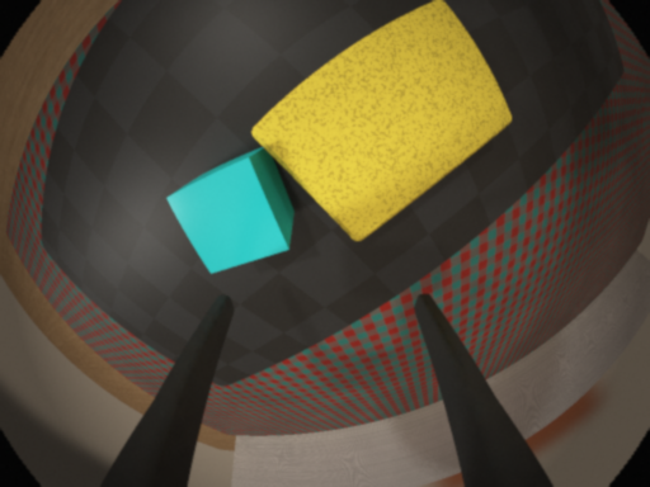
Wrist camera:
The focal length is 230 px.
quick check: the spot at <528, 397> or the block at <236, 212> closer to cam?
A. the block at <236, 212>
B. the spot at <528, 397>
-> A
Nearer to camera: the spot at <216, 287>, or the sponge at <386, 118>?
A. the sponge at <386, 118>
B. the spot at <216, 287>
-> A
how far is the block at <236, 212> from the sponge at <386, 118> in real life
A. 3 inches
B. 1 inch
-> A
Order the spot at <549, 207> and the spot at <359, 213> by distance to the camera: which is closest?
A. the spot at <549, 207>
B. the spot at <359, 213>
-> B
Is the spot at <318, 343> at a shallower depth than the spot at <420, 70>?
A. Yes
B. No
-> B
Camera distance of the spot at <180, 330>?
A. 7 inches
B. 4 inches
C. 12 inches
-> A
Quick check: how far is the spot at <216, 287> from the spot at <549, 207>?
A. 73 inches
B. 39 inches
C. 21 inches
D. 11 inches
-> D
